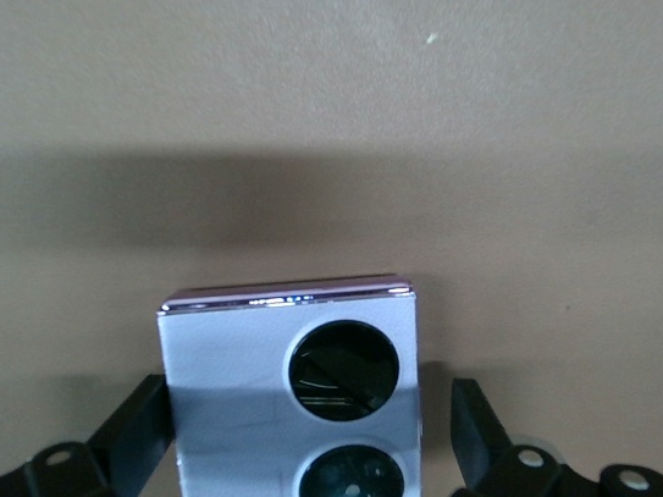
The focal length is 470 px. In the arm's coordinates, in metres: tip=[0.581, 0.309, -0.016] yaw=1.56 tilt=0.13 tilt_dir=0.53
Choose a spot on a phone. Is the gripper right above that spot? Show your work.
Phone: pixel (236, 375)
Going straight down, the gripper lands at: (313, 388)
Offset right in the image ~ -0.022 m
Offset up in the image ~ 0.020 m
Image right, in the arm's axes = (cos(yaw), sin(yaw)) = (cos(1.56), sin(1.56)) = (0.011, 1.000)
Image up, in the arm's axes = (-sin(yaw), cos(yaw)) = (-1.000, 0.011)
Move = offset right * image right + offset up * image up = -0.022 * (0.011, 1.000) + 0.020 * (-1.000, 0.011) = (-0.020, -0.022) m
Goal = tip + move = (0.581, 0.309) + (-0.020, -0.022) = (0.561, 0.287) m
Distance to move = sqrt((-0.020)**2 + (-0.022)**2) = 0.030 m
Lined up (within 0.02 m)? 0.030 >= 0.02, so no
